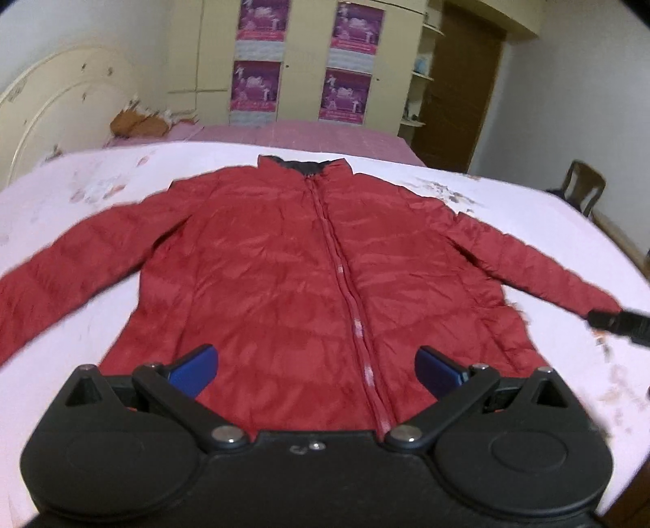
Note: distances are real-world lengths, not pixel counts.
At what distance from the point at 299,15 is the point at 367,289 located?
2.43 m

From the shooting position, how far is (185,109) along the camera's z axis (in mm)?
2098

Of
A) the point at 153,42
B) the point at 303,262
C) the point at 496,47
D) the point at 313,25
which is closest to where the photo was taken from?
the point at 303,262

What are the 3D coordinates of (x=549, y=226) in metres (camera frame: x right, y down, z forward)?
(0.609, -0.126, 0.623)

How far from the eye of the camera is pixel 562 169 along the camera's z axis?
1861 millimetres

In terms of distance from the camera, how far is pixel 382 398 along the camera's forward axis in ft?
0.69

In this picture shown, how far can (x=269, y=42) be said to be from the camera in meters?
1.82

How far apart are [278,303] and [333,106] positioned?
242.0 centimetres

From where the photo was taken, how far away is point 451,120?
2772 millimetres

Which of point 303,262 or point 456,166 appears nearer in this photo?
point 303,262

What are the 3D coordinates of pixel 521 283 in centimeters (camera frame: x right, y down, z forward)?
(30.5, 1.3, 38.3)

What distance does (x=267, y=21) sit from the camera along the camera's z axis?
169.6 cm

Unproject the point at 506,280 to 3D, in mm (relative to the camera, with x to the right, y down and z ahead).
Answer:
(277, 9, 386)

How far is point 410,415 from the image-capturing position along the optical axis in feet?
0.65

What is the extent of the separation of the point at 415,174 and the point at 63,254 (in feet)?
2.36

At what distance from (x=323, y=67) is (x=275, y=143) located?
44.01 inches

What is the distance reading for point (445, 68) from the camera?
7.749ft

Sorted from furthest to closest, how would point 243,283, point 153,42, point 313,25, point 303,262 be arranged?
point 313,25 > point 153,42 > point 303,262 > point 243,283

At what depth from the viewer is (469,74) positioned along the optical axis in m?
2.39

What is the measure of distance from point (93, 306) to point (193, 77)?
246.8cm

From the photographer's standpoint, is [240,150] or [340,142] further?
[340,142]

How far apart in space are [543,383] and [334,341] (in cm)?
18.7
